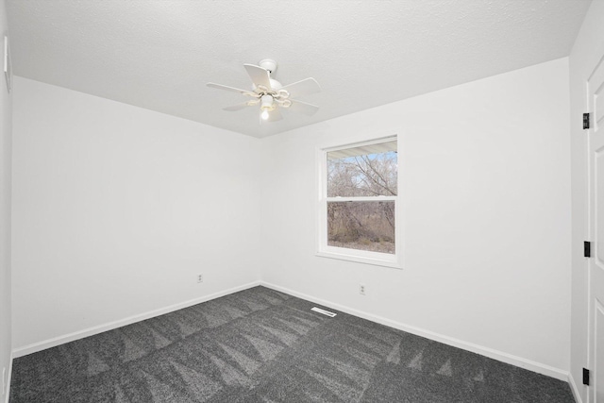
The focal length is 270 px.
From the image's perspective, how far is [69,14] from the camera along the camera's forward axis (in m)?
1.66

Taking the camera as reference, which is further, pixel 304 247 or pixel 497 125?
pixel 304 247

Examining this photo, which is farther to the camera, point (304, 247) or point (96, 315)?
point (304, 247)

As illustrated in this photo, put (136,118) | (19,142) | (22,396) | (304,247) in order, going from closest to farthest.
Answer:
(22,396), (19,142), (136,118), (304,247)

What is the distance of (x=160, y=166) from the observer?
3.40 meters

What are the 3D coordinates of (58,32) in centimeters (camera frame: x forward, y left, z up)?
(182, 166, 116)

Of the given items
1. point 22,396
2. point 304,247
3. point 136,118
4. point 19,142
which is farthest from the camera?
point 304,247

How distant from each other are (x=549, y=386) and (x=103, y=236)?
169 inches

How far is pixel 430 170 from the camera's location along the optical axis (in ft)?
9.06

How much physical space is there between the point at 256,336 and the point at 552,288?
268 centimetres

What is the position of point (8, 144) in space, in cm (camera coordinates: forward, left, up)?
(211, 232, 45)

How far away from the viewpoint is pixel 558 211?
83.7 inches

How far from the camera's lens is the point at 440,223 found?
2701 millimetres

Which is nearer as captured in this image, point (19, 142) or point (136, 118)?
point (19, 142)

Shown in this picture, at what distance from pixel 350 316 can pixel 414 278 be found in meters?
0.95

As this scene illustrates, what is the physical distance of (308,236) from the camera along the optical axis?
3883 millimetres

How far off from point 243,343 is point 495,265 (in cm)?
248

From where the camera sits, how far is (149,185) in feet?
10.8

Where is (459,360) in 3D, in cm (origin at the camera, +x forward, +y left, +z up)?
(236, -139, -141)

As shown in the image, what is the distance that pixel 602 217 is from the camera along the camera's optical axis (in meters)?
1.47

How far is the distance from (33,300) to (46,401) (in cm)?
108

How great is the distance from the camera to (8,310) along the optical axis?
6.73ft

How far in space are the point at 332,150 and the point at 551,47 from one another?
2312 millimetres
